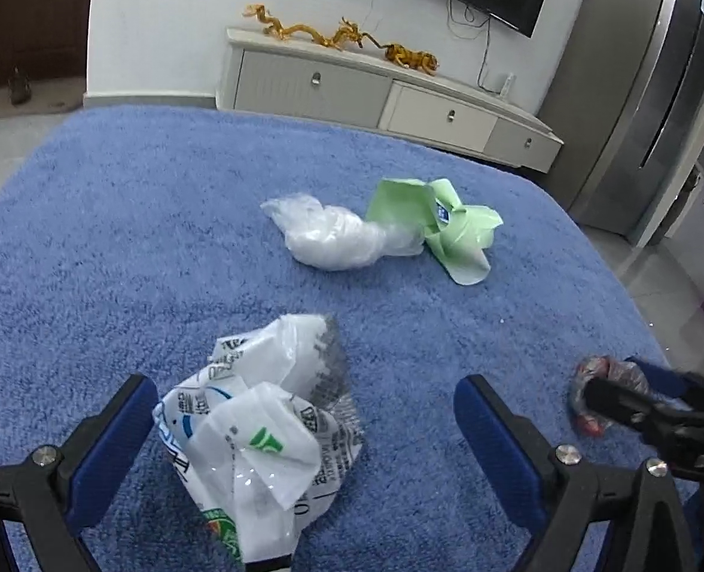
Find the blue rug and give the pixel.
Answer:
(72, 286)

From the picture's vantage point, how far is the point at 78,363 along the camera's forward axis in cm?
11.6

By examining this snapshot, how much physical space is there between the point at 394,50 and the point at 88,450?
1.62m

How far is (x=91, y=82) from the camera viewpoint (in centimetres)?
105.7

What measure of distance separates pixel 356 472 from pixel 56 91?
6.956ft

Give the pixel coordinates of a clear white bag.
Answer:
(329, 239)

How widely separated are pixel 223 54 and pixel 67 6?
109.1cm

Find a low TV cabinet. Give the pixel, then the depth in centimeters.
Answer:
(372, 88), 126.1 centimeters

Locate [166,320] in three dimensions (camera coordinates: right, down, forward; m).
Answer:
(-0.081, 0.016, 0.147)

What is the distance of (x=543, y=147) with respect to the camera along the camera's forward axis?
1.74 m

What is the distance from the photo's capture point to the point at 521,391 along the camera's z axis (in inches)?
7.27

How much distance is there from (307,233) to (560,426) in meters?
0.18

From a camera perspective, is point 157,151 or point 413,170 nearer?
point 157,151

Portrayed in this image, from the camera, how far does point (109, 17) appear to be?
89.2 cm

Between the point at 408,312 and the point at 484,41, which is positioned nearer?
the point at 408,312

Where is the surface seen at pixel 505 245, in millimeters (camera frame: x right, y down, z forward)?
(132, -33, 294)

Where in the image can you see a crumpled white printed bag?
(258, 424)

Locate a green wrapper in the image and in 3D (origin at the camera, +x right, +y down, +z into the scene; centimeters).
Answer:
[450, 226], at (6.3, -3.7, 22.6)

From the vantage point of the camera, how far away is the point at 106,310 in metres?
0.14

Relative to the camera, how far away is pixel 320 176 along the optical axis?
275 millimetres

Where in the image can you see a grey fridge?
[640, 106]

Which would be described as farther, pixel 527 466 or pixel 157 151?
pixel 157 151

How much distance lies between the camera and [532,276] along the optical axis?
0.27m
